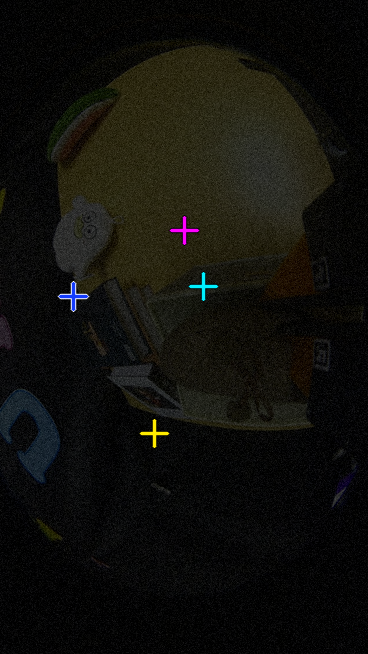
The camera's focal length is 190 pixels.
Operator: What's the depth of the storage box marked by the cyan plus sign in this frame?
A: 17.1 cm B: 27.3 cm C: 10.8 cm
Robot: A: 17.1 cm
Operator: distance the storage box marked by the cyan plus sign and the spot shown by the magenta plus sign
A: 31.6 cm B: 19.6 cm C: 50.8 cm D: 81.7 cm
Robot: B: 19.6 cm
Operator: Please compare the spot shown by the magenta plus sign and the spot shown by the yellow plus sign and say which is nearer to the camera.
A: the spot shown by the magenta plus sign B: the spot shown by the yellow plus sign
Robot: A: the spot shown by the magenta plus sign
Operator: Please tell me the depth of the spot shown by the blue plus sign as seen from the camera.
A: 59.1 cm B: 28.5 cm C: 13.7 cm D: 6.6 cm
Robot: A: 59.1 cm
